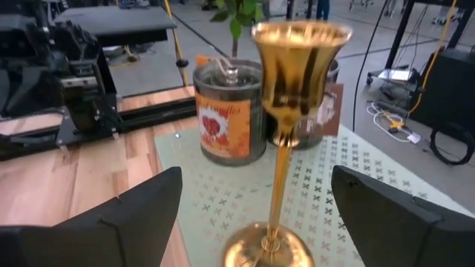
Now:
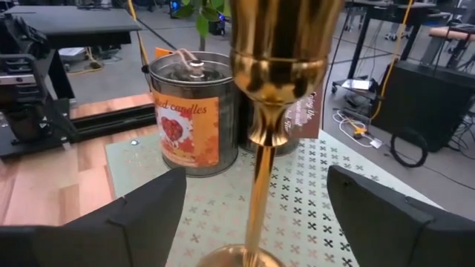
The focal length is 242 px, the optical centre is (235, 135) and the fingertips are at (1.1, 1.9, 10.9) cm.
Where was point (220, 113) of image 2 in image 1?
[251, 113]
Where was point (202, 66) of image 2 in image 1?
[237, 72]
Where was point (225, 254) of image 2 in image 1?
[252, 228]
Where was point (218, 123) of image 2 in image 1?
[249, 122]
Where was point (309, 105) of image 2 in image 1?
[330, 106]
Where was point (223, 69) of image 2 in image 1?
[255, 74]
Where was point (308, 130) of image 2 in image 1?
[329, 128]
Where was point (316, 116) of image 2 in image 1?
[336, 116]
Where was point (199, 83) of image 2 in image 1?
[234, 89]
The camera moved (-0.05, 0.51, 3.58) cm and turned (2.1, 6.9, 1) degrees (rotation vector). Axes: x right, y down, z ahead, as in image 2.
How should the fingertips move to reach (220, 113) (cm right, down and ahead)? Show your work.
Match in image 1: (251, 113)
Lens distortion: small
Corrected for the turn = (251, 113) rotated by (-2.1, -6.9, -1) degrees = (222, 122)
Disparity in y = 122 - 113 = 9 px, too small to triangulate
Estimated depth ≈ 18.9 cm
Right of the camera = (x - centre x) · depth / focal length = (220 - 235) · 18.9 / 242 = -1.2 cm
Down from the camera = (y - centre y) · depth / focal length = (113 - 135) · 18.9 / 242 = -1.7 cm
Offset = (right, down, depth) - fingertips = (-1.2, -1.7, 18.9) - (1.1, 1.9, 10.9) = (-2.3, -3.6, 8.0) cm
If I closed now, would that point be between the fingertips? no
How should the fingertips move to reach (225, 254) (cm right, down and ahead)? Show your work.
Match in image 1: (252, 228)
Lens distortion: small
Corrected for the turn = (252, 228) rotated by (-2.1, -6.9, -1) degrees = (225, 238)
Disparity in y = 238 - 254 = -16 px
Pixels from centre = 238 - 135 = 103 px
Depth = (focal length · move down - pixels from centre · move ahead) / disparity = (242 · 0.51 - 103 · 3.58) / (-16) = (123.42 - 368.74) / (-16) = -245.32 / (-16) = 15.3 cm
Right of the camera = (x - centre x) · depth / focal length = (225 - 235) · 15.3 / 242 = -0.6 cm
Down from the camera = (y - centre y) · depth / focal length = (254 - 135) · 15.3 / 242 = 7.5 cm
Offset = (right, down, depth) - fingertips = (-0.6, 7.5, 15.3) - (1.1, 1.9, 10.9) = (-1.7, 5.6, 4.4) cm
If I closed now, would that point be between the fingertips? no
